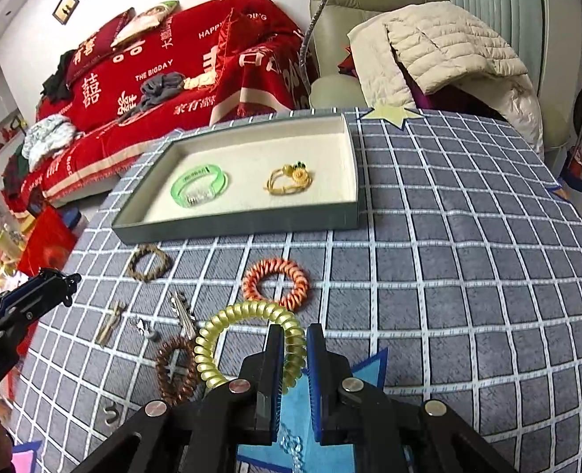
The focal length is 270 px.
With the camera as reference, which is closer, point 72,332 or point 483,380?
point 483,380

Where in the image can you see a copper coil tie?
[176, 374]

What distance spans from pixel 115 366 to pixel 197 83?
145.1 centimetres

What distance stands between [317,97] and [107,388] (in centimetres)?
79.9

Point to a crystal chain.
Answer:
[295, 459]

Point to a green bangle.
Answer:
[199,189]

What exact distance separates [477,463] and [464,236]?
234 millimetres

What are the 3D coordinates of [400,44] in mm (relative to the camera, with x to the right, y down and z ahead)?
(274, -500, 530)

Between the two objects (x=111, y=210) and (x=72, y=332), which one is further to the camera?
(x=111, y=210)

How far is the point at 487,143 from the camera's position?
33.6 centimetres

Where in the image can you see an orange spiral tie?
(275, 282)

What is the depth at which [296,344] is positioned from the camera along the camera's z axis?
0.363 ft

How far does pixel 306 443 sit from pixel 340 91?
778 mm

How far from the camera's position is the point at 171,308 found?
0.231 metres

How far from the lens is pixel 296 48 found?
46.67 inches

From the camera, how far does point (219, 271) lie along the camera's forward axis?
0.249 metres

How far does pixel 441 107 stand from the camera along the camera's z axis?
553mm

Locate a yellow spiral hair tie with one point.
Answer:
(247, 343)

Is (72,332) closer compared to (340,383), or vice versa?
(340,383)

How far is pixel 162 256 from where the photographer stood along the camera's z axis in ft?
0.900

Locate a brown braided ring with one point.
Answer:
(149,261)

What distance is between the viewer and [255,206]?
301 mm

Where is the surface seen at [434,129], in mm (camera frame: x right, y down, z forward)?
(227, -177, 371)
